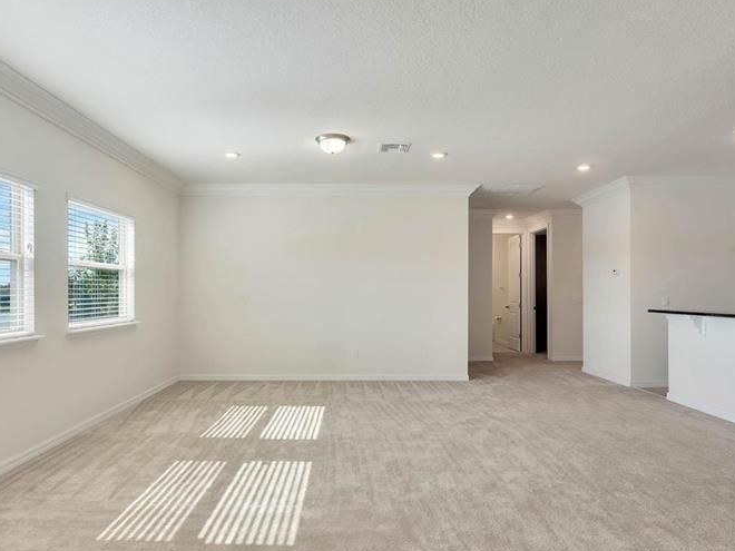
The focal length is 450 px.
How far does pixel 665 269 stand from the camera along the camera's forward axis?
5.85 m

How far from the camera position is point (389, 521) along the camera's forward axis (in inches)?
90.5

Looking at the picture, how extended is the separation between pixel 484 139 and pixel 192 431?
3.73 m

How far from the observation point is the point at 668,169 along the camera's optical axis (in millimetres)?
5430

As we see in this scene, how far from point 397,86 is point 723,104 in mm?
2496

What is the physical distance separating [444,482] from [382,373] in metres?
3.32

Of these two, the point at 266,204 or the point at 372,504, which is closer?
the point at 372,504

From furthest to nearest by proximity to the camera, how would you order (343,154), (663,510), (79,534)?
(343,154) > (663,510) > (79,534)

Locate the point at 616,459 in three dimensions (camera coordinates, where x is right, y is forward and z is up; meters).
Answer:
(1.77, 3.24, -1.32)

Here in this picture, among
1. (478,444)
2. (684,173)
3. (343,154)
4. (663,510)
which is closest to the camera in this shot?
(663,510)

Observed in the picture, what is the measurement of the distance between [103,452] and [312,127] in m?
3.07

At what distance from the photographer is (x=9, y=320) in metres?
2.99

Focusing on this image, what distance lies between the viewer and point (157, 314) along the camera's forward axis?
5.34 meters

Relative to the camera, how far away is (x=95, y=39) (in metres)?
2.52

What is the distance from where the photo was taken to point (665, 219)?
5.86 m

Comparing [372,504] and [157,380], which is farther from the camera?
[157,380]

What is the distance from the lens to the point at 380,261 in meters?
6.16

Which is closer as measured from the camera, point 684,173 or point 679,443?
point 679,443

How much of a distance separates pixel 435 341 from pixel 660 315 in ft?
9.42

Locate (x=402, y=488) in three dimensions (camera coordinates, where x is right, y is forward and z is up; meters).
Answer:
(0.21, 2.72, -1.31)

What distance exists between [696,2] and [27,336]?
4.41m

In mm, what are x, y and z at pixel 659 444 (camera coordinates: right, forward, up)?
(2277, 3567, -1331)

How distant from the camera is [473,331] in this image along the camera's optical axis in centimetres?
792
